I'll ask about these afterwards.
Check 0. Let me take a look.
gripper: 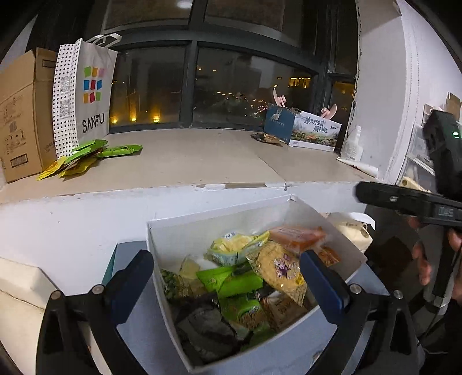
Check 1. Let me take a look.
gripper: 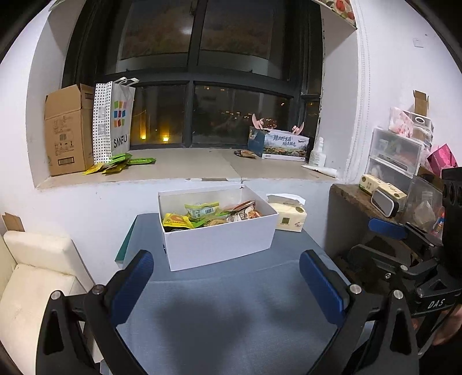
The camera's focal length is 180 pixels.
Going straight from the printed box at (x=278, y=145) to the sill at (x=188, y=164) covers 51 cm.
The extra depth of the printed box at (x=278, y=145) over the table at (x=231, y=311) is 62 cm.
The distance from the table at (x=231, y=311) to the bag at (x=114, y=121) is 91 cm.
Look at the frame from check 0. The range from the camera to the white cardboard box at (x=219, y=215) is 29 cm.
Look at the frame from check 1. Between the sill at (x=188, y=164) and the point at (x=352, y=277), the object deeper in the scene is the point at (x=352, y=277).
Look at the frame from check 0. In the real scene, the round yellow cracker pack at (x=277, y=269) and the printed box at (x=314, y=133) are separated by 68 cm, point to point.
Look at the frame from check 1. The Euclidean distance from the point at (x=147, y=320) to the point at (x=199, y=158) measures 72 cm.
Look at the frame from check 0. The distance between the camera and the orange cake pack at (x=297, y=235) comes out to 25 cm.
